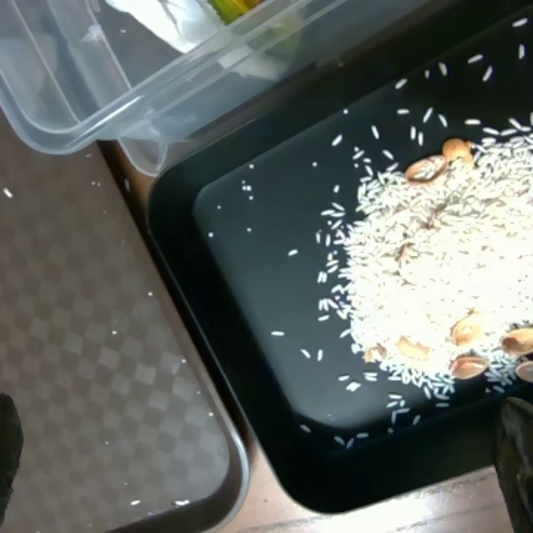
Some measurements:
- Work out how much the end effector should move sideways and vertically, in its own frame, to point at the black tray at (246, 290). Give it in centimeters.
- To center the black tray at (246, 290) on the tool axis, the gripper moves 0.3 centimeters left and 5.2 centimeters down.
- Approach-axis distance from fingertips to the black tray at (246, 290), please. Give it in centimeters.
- Moving straight along its axis, the tool tip reaches the level of the black tray at (246, 290) after 16.4 centimeters.
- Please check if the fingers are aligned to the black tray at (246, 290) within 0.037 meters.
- no
